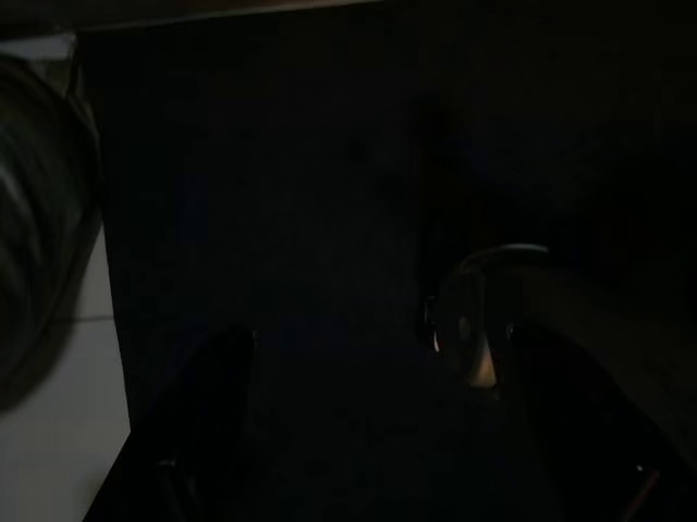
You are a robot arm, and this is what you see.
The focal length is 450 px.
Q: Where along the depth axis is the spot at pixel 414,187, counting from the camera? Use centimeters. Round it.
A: Approx. 65 cm
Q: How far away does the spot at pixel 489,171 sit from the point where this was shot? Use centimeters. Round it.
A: Approx. 64 cm
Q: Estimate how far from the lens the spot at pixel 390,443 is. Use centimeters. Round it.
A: Approx. 70 cm
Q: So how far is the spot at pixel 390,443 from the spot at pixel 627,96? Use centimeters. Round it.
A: Approx. 61 cm
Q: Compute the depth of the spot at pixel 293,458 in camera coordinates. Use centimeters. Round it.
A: Approx. 71 cm
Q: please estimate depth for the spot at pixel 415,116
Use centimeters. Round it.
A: Approx. 64 cm
